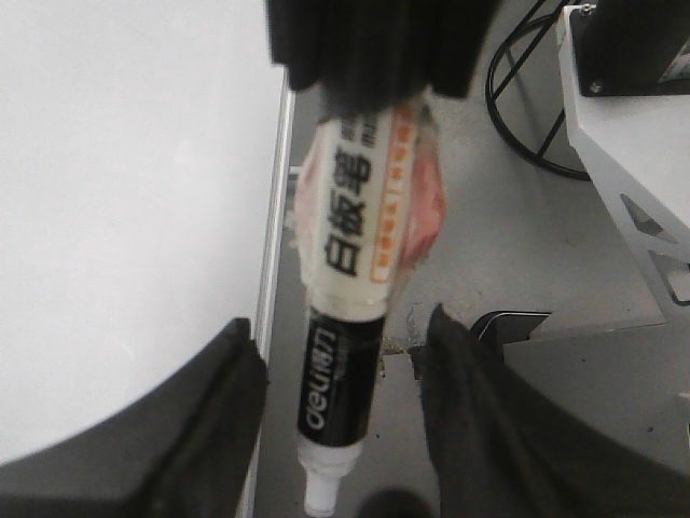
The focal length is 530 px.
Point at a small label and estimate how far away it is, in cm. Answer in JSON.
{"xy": [341, 358], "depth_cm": 10.0}
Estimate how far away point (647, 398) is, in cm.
53.8
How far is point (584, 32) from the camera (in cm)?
39.2
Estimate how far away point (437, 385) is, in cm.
11.3
